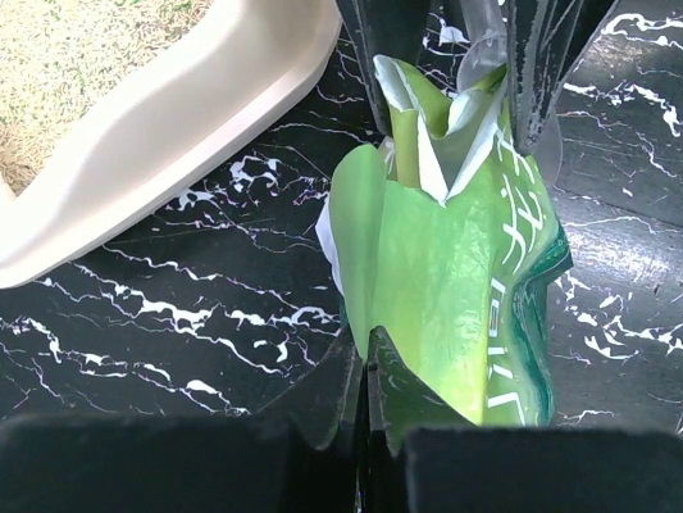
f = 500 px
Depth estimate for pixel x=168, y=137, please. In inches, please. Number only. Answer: 12.5
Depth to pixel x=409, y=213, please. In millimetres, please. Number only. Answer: 181
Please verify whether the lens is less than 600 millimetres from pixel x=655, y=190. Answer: Yes
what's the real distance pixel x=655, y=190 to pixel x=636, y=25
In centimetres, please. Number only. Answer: 12.5
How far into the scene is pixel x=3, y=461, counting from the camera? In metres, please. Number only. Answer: 0.033
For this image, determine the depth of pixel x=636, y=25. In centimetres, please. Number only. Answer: 36.3
